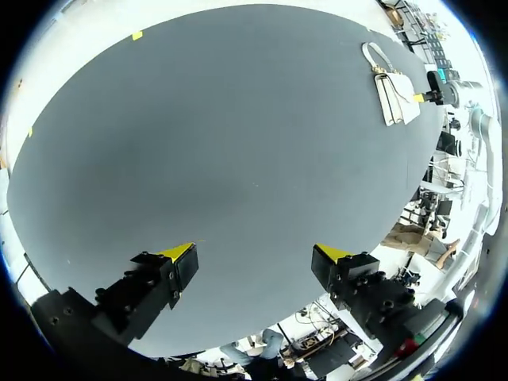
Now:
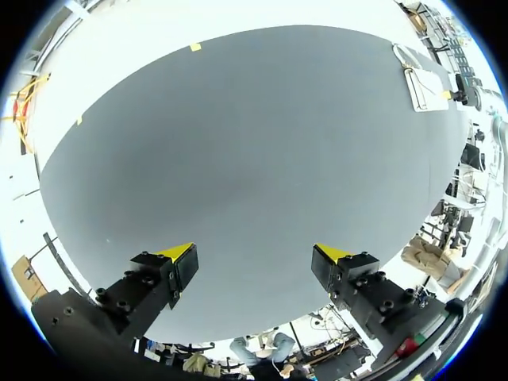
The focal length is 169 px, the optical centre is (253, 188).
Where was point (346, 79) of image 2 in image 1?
[310, 60]
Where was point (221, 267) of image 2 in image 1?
hidden
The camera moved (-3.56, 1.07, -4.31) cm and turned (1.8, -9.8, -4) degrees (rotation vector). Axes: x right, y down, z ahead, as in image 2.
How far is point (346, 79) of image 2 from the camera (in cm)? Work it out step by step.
Match in image 1: (310, 60)
Lens distortion: too large to triangulate
Depth ≈ 24.3 cm
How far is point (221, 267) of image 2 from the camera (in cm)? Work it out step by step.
Match in image 1: hidden, so can't triangulate
Depth ≈ 29.1 cm
